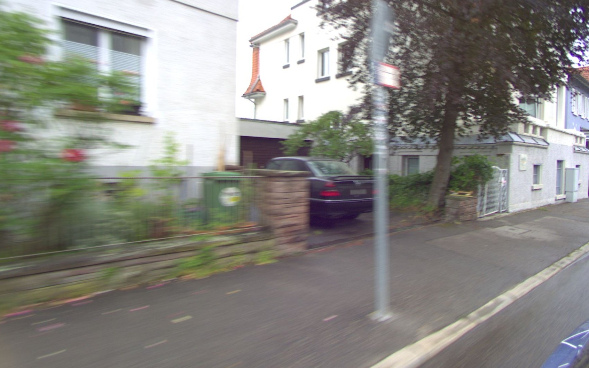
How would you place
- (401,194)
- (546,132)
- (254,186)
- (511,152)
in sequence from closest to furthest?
(254,186) < (401,194) < (511,152) < (546,132)

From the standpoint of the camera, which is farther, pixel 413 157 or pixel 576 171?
pixel 576 171

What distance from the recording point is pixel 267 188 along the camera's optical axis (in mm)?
4974

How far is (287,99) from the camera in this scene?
19.3 metres

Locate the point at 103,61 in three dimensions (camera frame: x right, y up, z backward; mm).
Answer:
(-1760, 1085, -3150)

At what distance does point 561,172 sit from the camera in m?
14.3

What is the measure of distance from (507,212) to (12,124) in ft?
38.0

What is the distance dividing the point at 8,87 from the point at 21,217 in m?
1.34

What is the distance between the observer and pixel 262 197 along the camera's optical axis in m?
5.05

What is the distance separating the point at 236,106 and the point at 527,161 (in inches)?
377

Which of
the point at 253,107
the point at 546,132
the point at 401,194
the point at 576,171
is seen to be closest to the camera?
the point at 401,194

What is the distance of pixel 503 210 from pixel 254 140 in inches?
317

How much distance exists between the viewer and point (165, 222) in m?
4.60

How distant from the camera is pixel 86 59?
3.13 m

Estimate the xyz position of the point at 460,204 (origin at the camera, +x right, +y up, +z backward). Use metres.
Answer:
(3.98, -0.47, -8.33)

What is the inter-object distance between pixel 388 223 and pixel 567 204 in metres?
9.97

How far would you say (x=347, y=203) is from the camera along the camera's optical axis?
6.90 metres

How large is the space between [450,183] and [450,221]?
1.47 meters

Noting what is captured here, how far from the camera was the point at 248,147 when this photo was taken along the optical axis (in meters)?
11.4

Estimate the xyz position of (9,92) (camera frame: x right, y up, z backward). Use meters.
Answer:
(-2.73, 0.85, -3.29)

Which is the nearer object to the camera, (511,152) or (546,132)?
(511,152)

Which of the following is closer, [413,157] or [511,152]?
[511,152]

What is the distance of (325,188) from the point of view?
6806 millimetres
